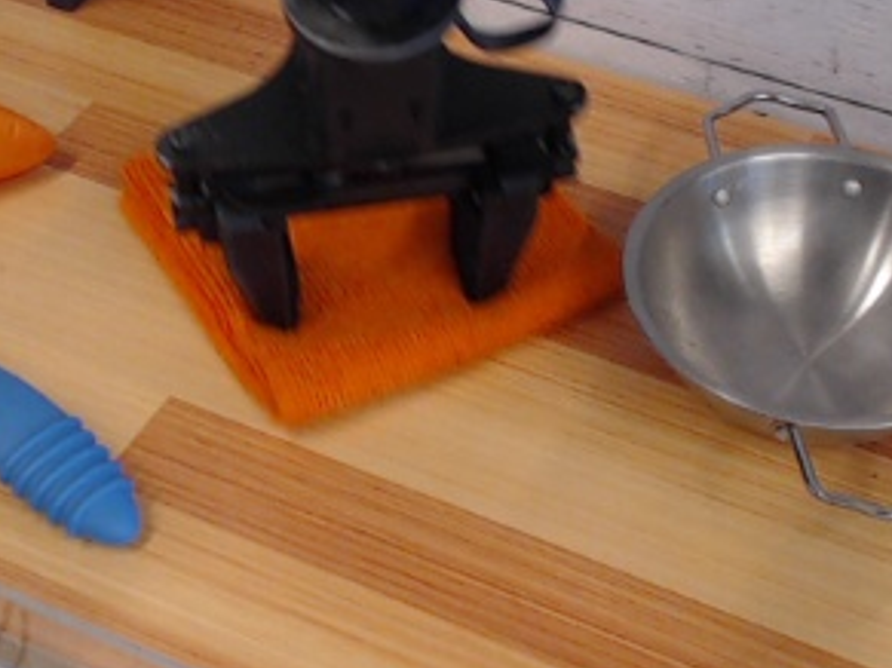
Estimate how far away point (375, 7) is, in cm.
39.1
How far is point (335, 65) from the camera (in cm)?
40.7
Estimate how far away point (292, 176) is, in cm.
45.2
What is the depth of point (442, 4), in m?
0.400
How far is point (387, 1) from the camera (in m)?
0.387
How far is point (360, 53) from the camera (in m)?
0.394
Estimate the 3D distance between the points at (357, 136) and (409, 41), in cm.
4.0
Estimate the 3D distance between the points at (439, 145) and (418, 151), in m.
0.005
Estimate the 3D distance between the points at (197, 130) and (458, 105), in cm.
6.2
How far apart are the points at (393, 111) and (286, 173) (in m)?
0.041
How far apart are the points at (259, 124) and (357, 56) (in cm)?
5.1
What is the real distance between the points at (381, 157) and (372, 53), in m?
0.044
